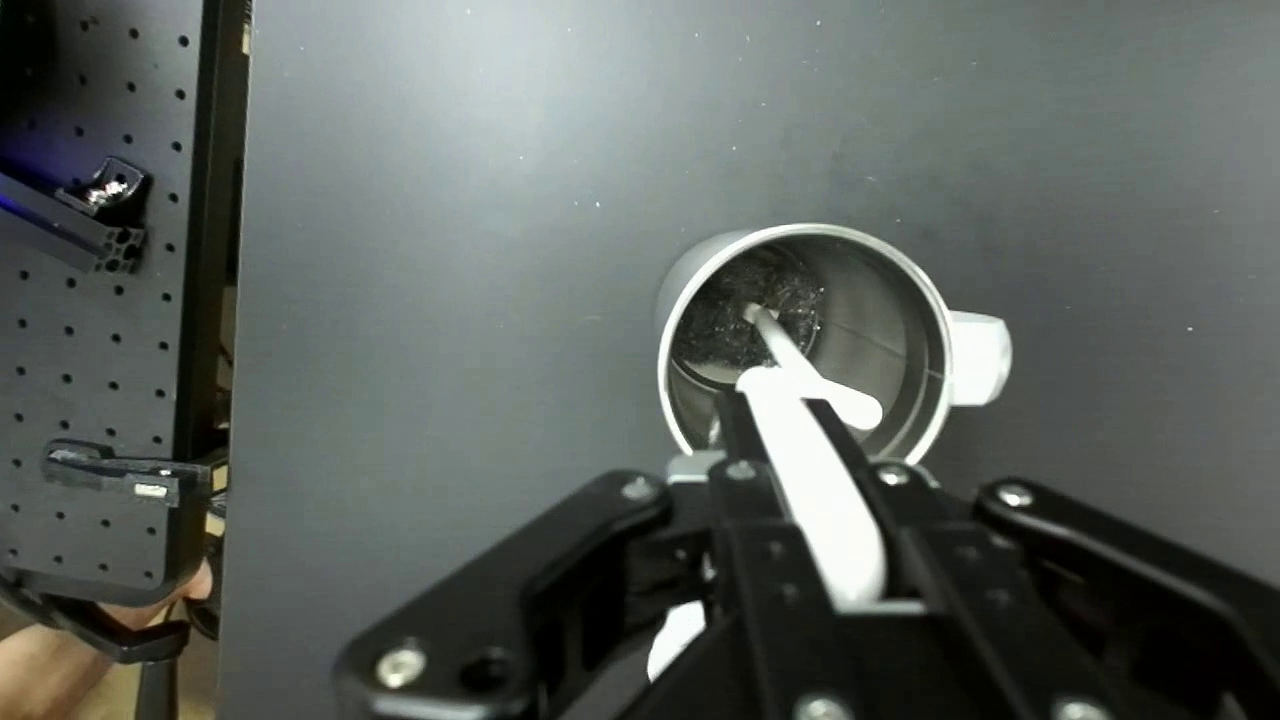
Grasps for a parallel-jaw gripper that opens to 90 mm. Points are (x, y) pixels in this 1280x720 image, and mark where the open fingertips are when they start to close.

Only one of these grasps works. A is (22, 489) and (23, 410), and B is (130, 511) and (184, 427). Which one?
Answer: B

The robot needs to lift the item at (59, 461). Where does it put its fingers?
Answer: [[133, 430], [146, 508]]

